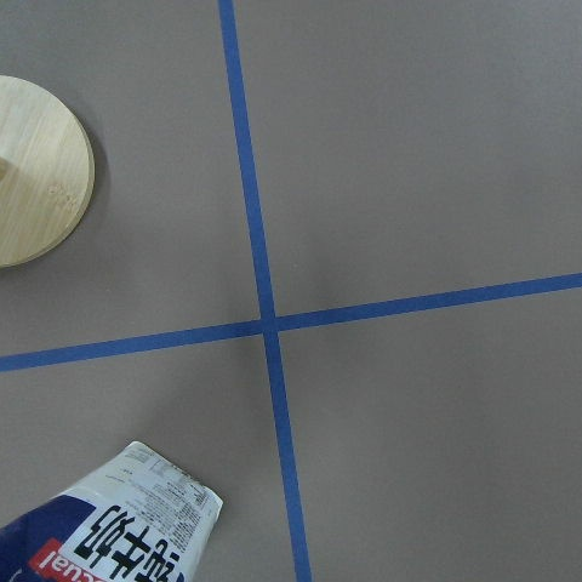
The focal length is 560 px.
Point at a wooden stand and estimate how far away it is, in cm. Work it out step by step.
Position in the image: (36, 166)
Endpoints: (36, 86), (36, 256)
Apparent size = 256 - 86 = 170 px
Physical size ≈ 11.2 cm
Depth = focal length · physical size / apparent size = 560 · 11.2 / 170 = 36.9 cm
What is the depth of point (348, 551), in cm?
37.7
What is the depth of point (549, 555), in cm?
38.7
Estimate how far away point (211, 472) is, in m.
0.374
